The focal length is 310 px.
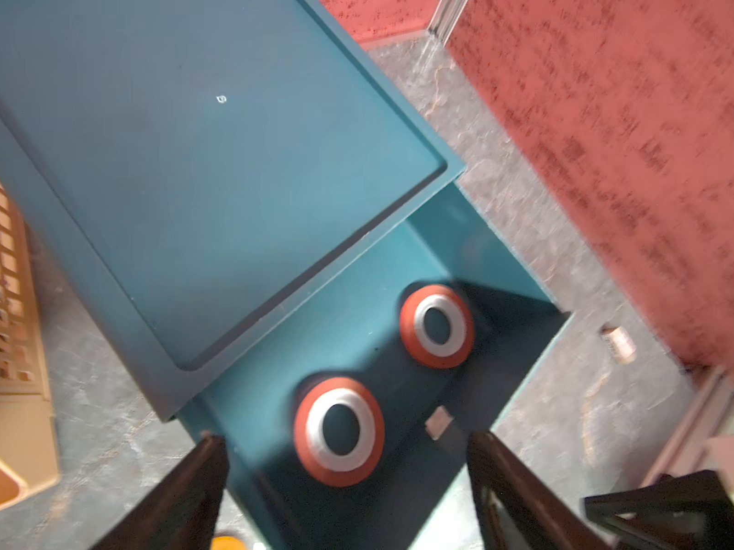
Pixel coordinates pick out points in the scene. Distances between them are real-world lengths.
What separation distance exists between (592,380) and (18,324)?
65.2 cm

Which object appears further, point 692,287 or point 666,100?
point 692,287

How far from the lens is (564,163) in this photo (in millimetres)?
576

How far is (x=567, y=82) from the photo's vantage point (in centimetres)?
52.1

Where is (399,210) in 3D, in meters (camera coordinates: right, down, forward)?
(0.016, -0.031, 0.159)

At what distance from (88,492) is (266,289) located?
0.28 m

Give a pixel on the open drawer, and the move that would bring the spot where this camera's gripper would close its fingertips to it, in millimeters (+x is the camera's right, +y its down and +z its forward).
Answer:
(506, 266), offset (92, -55, 103)

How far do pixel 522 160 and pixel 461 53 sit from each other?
0.843ft

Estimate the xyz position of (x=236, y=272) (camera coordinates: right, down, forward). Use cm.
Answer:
(-5.5, -0.1, 12.6)

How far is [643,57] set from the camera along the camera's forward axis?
0.44m

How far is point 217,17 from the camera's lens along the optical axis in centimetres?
16.5

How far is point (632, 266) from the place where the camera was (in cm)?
56.4

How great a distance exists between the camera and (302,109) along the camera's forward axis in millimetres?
164

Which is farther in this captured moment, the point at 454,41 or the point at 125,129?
the point at 454,41

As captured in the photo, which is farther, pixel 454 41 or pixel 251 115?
pixel 454 41

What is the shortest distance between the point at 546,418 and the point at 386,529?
351 mm

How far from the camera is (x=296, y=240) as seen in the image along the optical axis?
139mm

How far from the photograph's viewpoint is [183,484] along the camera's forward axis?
0.230ft
